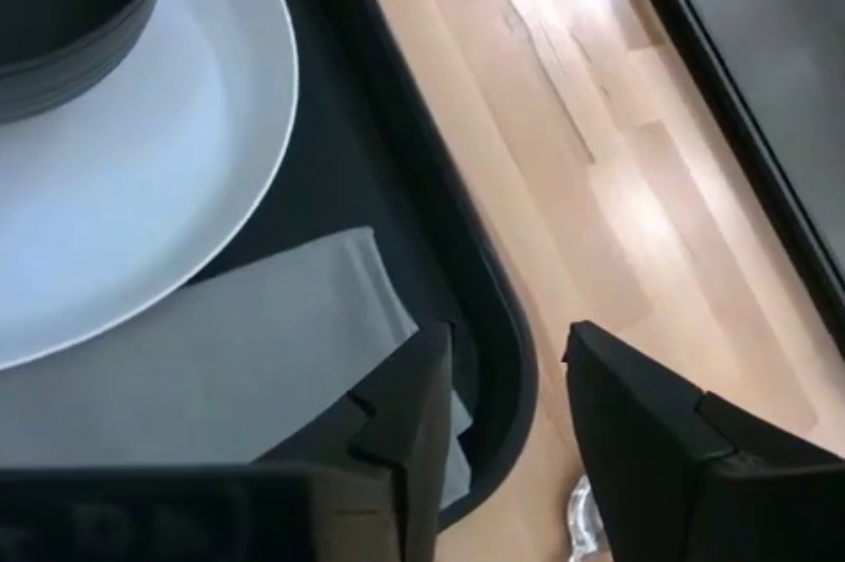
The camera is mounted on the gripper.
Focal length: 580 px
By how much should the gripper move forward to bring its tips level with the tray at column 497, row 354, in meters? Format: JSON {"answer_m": 0.148}
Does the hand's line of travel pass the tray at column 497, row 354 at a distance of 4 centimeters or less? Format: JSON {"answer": false}
